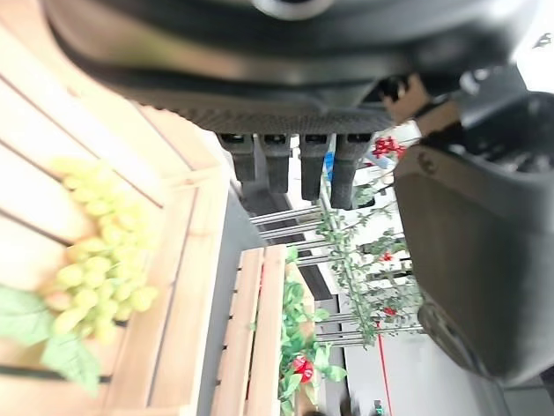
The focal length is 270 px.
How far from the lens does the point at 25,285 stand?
11.75 inches

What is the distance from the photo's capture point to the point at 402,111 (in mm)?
61

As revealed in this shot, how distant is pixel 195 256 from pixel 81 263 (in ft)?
0.466

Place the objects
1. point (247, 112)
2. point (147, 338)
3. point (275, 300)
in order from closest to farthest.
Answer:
point (247, 112)
point (147, 338)
point (275, 300)

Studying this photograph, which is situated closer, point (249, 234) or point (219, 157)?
point (219, 157)

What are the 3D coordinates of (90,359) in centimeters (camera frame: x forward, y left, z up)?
(31.9, 21.7, -17.6)

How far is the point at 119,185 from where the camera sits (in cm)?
43.9

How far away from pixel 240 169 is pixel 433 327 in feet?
0.357

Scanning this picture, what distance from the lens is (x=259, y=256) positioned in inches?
30.49

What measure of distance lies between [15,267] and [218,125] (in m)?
0.349

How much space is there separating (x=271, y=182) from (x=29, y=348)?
328mm

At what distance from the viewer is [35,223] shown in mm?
323

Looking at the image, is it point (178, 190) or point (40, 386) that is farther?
point (178, 190)

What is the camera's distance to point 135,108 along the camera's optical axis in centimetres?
40.6

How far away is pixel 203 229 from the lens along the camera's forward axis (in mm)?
458

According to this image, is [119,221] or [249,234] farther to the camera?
[249,234]

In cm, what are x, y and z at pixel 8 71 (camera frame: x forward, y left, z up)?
(33.4, 31.9, 16.1)

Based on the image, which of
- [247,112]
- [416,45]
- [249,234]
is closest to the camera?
[416,45]

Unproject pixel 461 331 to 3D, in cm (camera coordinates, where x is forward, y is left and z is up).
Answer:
(6.8, -5.0, -3.3)

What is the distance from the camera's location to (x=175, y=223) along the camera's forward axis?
48.8 cm

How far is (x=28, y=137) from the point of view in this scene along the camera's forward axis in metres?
0.343

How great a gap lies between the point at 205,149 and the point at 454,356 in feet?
1.497

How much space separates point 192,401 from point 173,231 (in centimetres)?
26.3
